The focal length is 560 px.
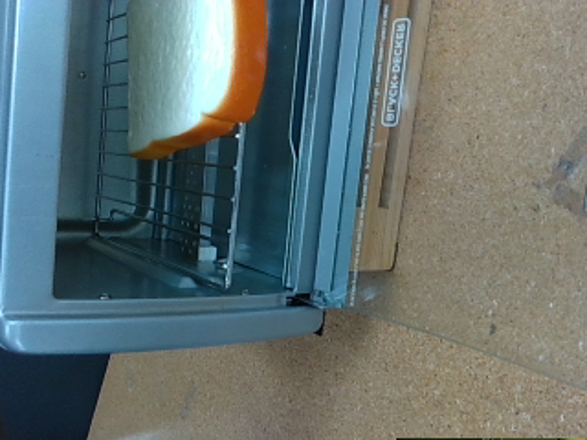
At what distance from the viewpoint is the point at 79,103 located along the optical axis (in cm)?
47.4

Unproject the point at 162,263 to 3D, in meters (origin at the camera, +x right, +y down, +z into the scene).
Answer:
(-0.096, 0.030, 0.384)

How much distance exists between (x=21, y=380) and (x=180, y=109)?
58.2 cm

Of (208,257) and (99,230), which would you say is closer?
(208,257)

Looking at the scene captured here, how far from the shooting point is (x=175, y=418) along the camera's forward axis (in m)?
0.643

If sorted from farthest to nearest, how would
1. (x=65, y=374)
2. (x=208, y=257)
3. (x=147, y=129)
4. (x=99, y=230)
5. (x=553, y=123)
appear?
1. (x=65, y=374)
2. (x=99, y=230)
3. (x=208, y=257)
4. (x=147, y=129)
5. (x=553, y=123)

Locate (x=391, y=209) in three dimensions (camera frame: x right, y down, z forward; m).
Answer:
(0.061, -0.007, 0.388)

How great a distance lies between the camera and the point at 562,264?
1.012 ft

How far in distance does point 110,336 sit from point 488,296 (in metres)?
0.217

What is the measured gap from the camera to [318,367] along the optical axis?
1.506 ft

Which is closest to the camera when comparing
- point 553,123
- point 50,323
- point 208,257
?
point 50,323

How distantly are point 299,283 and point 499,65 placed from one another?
7.04 inches

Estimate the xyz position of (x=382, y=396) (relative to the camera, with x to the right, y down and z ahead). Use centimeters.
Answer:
(5.7, 12.8, 40.5)

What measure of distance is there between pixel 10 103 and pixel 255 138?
16.6cm

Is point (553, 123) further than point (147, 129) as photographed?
No

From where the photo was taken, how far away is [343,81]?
1.114 feet

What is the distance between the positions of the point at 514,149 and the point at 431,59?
0.089m

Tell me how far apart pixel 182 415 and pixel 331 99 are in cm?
43.5

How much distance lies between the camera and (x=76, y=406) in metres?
0.818

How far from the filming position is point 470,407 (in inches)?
13.81

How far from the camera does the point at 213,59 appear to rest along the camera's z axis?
11.69 inches

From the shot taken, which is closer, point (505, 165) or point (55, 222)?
point (55, 222)

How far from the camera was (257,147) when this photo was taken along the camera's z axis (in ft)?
1.290
